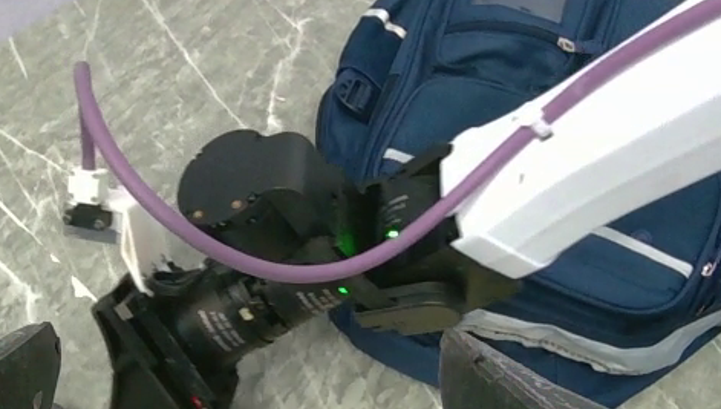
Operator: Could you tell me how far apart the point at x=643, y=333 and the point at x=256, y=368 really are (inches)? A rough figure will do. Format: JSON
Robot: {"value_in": 10}
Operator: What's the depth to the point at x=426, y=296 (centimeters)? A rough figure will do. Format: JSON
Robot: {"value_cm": 33}
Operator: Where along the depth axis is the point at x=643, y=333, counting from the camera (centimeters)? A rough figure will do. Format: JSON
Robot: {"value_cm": 46}
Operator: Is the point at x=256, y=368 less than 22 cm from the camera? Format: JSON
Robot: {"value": false}
